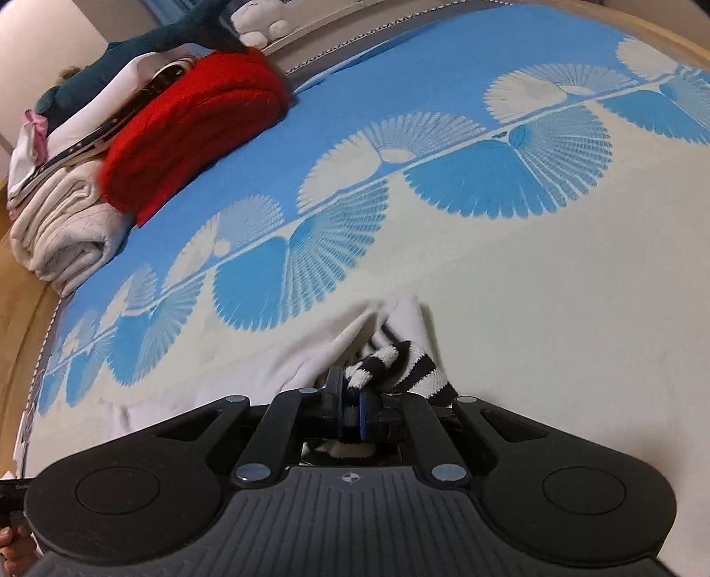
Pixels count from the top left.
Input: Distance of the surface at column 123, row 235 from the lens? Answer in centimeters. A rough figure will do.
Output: About 85 centimeters
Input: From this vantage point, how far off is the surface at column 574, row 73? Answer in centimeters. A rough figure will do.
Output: About 35 centimeters
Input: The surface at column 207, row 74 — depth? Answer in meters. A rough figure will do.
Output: About 0.64 meters
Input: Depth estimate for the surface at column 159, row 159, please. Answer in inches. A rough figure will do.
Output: About 28 inches
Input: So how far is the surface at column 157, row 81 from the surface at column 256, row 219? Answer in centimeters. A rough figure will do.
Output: About 63 centimeters
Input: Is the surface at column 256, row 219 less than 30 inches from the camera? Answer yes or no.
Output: Yes
